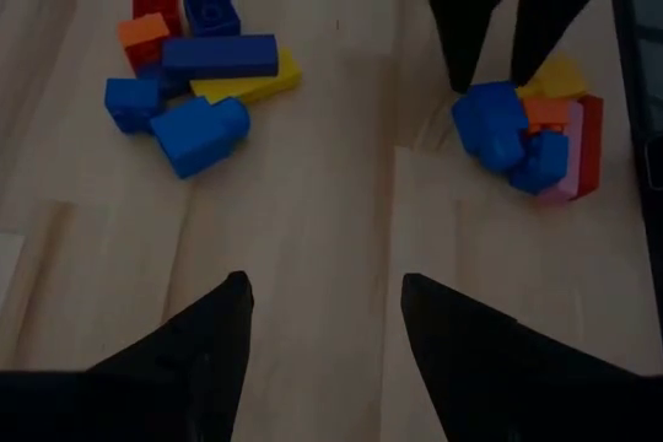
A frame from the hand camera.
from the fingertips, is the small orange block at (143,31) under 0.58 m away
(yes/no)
yes

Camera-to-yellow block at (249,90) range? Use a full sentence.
The photo places the yellow block at (249,90) at a depth of 0.276 m.

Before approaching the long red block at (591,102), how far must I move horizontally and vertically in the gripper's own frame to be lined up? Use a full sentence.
The sideways and vertical offset from the gripper's axis to the long red block at (591,102) is 0.213 m to the right and 0.041 m up.

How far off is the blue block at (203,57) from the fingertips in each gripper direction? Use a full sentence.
Your fingertips get to the blue block at (203,57) if you move the hand 0.073 m to the left, 0.071 m up and 0.192 m forward.

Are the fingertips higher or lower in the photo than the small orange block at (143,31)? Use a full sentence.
In the photo, the fingertips appear lower than the small orange block at (143,31).

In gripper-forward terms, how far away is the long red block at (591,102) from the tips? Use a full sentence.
For the fingertips to be even with the long red block at (591,102), the arm must advance 0.215 m.

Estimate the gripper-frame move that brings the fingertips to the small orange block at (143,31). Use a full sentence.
The fingertips will meet the small orange block at (143,31) after a gripper-frame move of 0.112 m to the left, 0.087 m up and 0.193 m forward.

